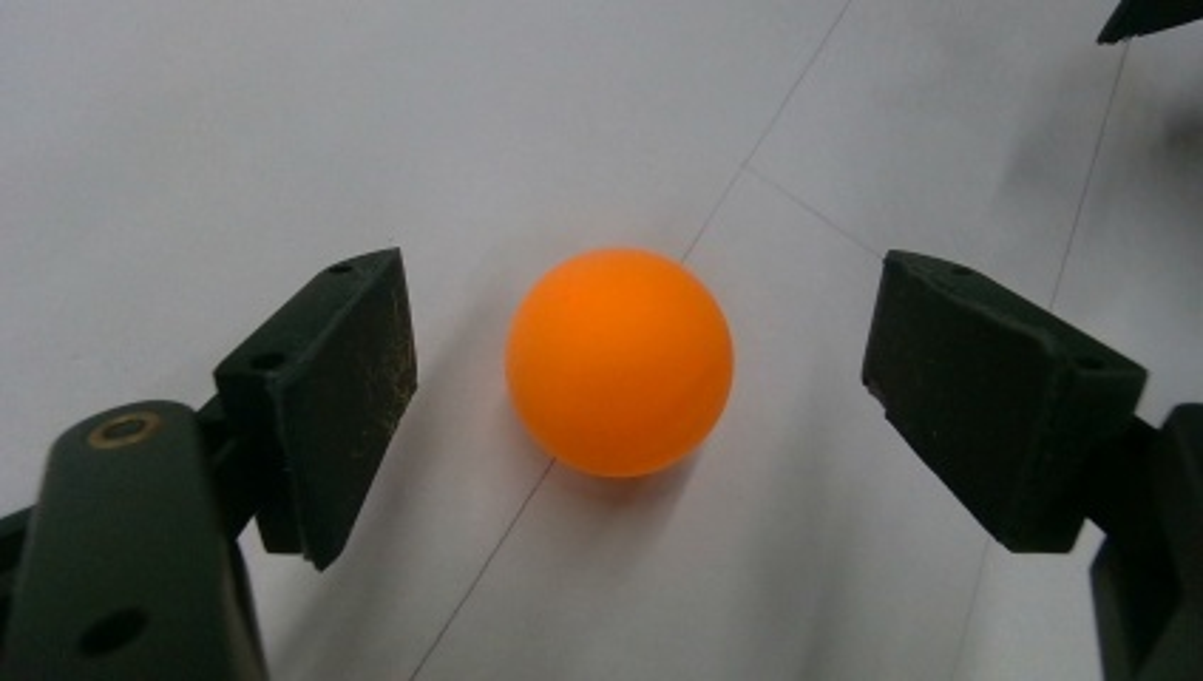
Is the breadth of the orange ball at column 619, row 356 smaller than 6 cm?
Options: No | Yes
Yes

